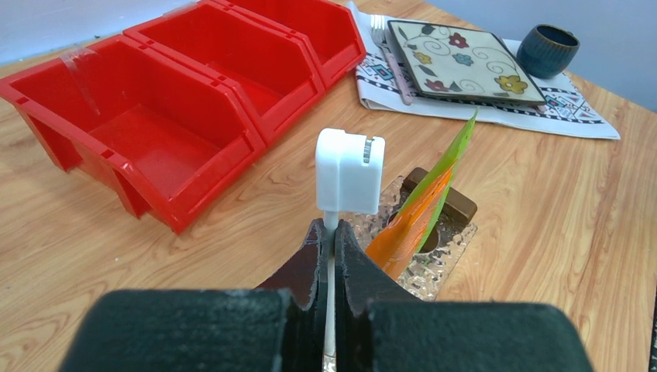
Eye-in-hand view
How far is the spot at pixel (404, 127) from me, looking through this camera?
From the viewpoint of this photo, the spot at pixel (404, 127) is 43.9 centimetres away.

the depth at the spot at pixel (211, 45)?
The camera sees the spot at pixel (211, 45) at a depth of 42.7 centimetres.

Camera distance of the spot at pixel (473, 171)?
The camera is separated from the spot at pixel (473, 171) by 40.7 centimetres.

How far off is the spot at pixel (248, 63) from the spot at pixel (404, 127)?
A string stretched from the spot at pixel (404, 127) to the spot at pixel (248, 63) would measure 21.7 centimetres.

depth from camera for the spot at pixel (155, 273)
The distance from the camera to the spot at pixel (155, 273) comes out to 26.8 centimetres.

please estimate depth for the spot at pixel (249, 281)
The z-distance from the camera to the spot at pixel (249, 281) is 27.7 centimetres.

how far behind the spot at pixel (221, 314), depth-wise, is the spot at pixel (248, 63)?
The distance from the camera to the spot at pixel (248, 63) exceeds that to the spot at pixel (221, 314) by 39.2 centimetres.

